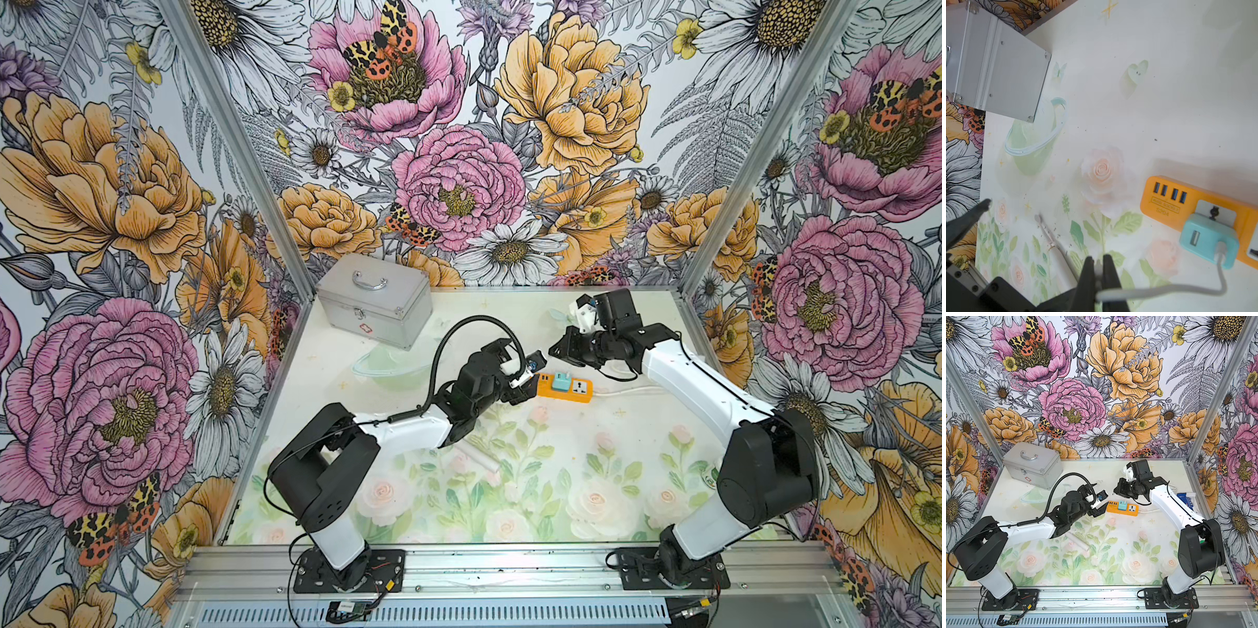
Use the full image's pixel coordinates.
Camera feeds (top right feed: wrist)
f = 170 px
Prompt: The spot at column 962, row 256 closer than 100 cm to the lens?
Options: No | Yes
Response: Yes

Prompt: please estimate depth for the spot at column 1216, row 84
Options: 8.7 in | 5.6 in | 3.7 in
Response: 8.7 in

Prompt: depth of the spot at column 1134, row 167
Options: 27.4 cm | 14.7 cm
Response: 27.4 cm

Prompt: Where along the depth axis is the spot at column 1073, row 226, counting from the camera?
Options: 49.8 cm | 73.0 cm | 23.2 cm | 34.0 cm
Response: 34.0 cm

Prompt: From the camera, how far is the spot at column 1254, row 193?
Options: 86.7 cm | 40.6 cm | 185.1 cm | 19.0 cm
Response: 19.0 cm

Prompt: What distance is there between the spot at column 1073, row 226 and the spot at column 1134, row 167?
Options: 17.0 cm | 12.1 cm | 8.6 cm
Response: 17.0 cm

